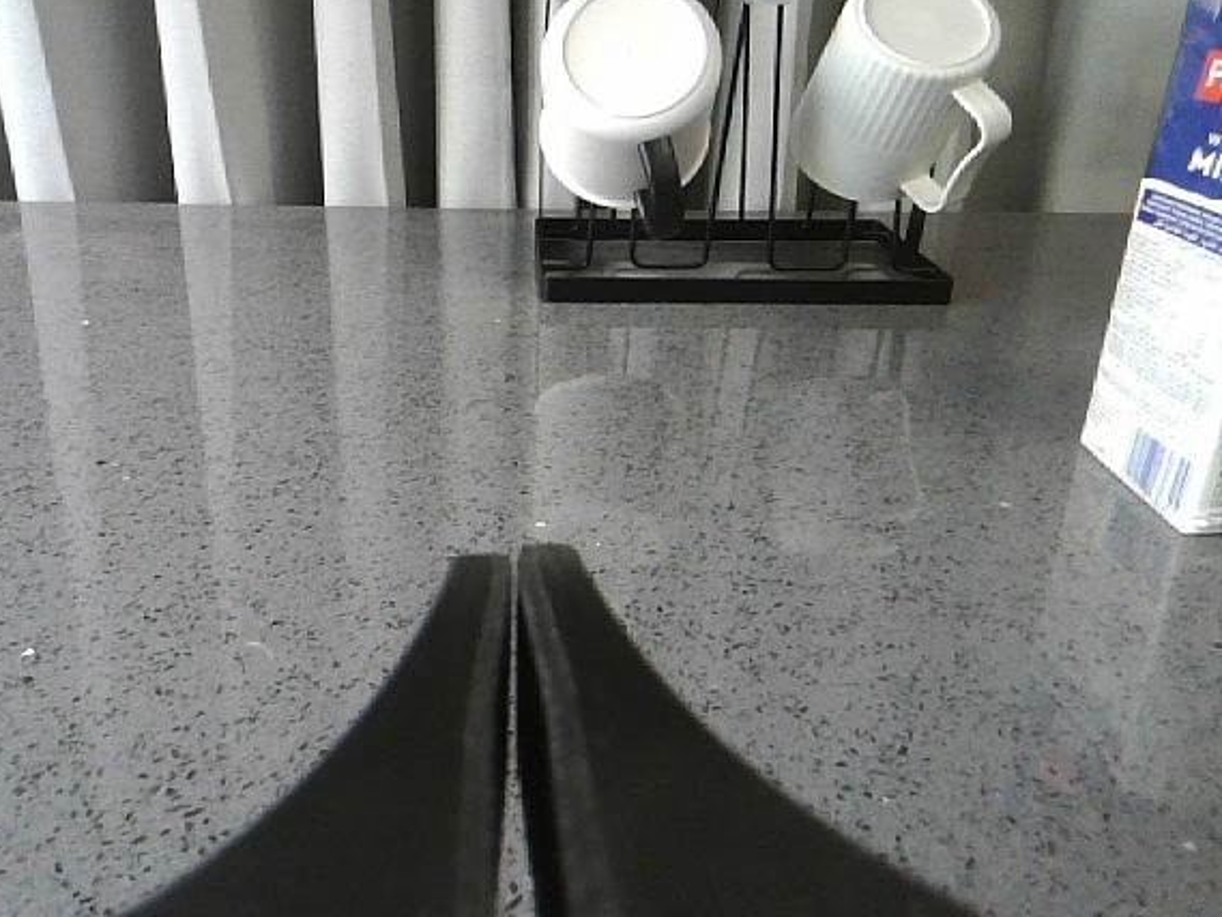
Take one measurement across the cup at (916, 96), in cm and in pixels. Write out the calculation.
True size ≈ 9.9 cm
Opposite edges: (822, 51), (1007, 139)
Size in pixels = sqrt((1007 - 822)^2 + (139 - 51)^2) = 205 px
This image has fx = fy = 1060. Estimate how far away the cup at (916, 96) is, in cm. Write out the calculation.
Depth = focal length * true size / size in pixels = 1060 * 9.9 / 205 = 51.2 cm
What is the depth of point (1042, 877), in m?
0.226
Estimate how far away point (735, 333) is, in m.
0.532
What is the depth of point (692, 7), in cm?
50.6
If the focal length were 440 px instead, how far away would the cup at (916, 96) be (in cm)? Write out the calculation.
Depth = focal length * true size / size in pixels = 440 * 9.9 / 205 = 21.2 cm
